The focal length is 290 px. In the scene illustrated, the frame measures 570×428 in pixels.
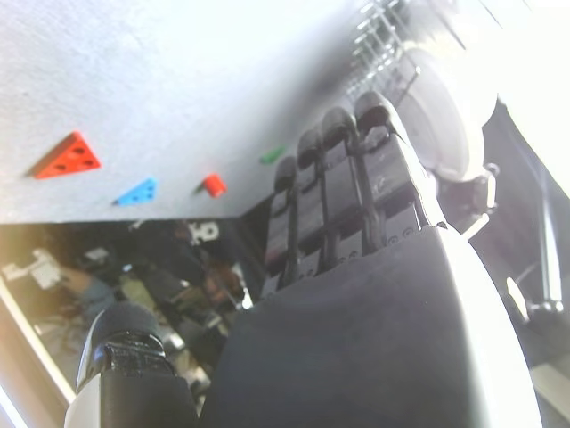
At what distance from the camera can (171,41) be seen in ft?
0.683

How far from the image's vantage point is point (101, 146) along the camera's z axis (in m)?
0.260

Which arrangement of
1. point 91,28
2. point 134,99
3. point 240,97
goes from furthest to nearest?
1. point 240,97
2. point 134,99
3. point 91,28

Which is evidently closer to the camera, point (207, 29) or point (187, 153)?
point (207, 29)

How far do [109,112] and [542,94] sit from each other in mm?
555

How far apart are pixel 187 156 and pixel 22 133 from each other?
0.191 m

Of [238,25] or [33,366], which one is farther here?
[33,366]

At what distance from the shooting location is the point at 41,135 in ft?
0.677

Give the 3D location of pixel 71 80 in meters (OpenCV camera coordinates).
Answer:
(-0.149, -0.094, 0.184)

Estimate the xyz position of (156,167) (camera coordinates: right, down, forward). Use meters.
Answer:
(-0.178, -0.073, 0.352)

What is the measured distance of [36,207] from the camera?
27.1cm

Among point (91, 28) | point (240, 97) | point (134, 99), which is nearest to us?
point (91, 28)

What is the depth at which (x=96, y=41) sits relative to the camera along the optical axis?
6.78 inches

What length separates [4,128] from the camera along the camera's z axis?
18.1cm

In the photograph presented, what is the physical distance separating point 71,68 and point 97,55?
0.056 feet

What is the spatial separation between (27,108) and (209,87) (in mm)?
145

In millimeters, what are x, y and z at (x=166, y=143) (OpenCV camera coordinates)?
(-152, -92, 320)

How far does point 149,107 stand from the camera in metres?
0.254

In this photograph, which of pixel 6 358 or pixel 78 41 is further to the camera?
pixel 6 358

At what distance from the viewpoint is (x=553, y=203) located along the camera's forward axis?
23.12 inches

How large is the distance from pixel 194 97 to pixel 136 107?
5.6cm

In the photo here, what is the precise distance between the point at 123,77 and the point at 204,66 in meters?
0.069

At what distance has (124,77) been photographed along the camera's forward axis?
0.688 ft
